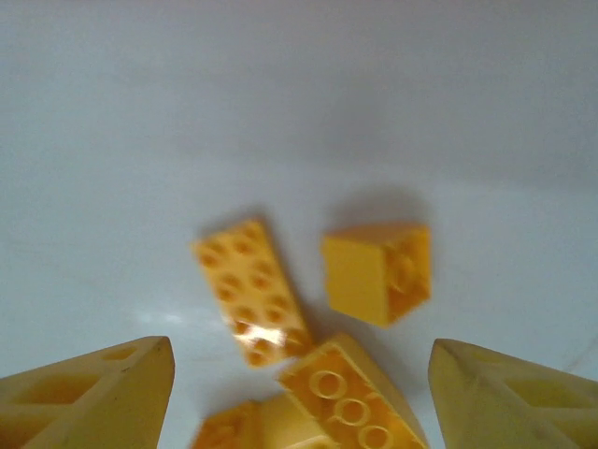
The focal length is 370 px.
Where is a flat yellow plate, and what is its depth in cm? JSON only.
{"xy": [252, 290], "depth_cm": 15.6}
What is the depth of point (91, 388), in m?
0.067
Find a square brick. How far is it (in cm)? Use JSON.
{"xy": [378, 271], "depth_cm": 12.8}
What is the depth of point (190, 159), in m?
0.156
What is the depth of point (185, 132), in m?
0.153
